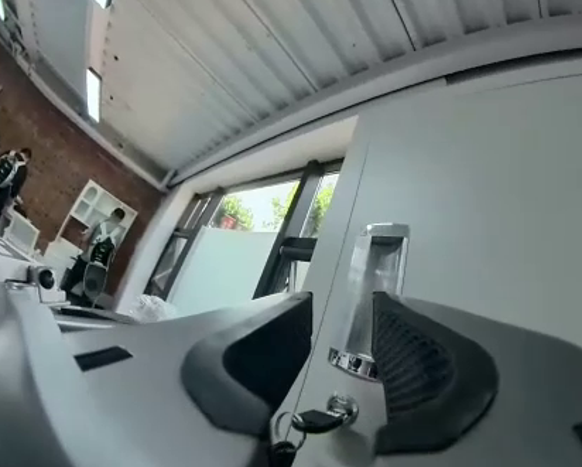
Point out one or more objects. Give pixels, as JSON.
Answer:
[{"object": "key", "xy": [308, 421]}, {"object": "handle", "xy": [379, 285]}]

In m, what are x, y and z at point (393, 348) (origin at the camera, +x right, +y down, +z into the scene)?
(0.045, 0.056, 0.089)

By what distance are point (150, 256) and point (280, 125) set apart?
2.940 metres

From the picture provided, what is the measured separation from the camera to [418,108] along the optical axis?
17.8 cm

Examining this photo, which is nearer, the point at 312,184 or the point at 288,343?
the point at 288,343

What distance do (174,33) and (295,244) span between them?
1861mm

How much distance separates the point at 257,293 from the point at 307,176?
2.812ft

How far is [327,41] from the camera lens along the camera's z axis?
92.8cm

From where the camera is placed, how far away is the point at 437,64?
0.643 metres

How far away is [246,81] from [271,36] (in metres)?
0.484

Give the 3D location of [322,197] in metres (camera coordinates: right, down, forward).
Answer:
(0.219, -0.250, 1.473)

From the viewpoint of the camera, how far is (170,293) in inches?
96.74

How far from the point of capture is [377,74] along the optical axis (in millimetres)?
883

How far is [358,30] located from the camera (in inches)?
31.35

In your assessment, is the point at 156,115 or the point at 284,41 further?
the point at 156,115

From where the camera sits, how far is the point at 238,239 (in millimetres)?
1974

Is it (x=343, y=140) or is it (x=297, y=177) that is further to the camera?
(x=297, y=177)

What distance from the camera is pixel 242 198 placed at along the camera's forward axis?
2382 millimetres
